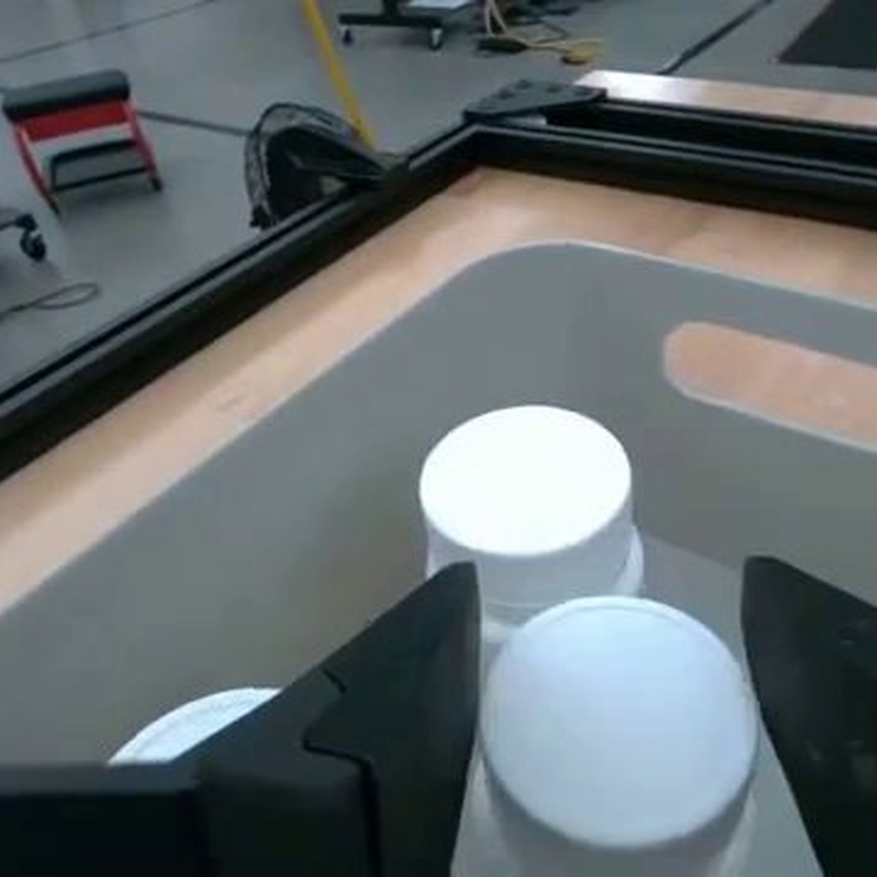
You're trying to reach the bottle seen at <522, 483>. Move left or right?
left

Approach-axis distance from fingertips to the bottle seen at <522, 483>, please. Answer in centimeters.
1.6 centimeters

